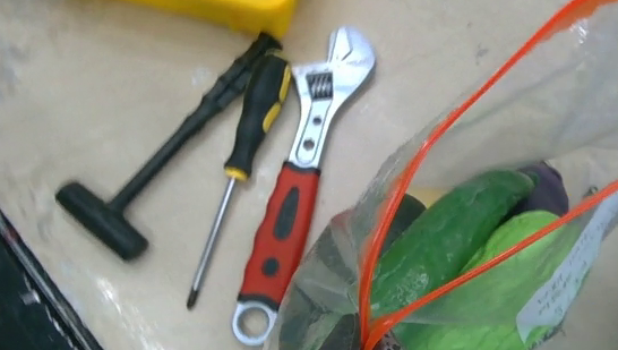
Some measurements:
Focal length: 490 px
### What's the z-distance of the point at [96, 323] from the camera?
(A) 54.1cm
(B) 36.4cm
B

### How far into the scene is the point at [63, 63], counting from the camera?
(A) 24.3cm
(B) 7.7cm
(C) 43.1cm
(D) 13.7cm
C

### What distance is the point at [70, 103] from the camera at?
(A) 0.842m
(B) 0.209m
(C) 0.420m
C

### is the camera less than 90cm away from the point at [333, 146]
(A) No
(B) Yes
B

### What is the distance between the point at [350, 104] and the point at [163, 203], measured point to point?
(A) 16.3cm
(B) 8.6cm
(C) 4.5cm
A

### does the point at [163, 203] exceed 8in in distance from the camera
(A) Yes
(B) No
A

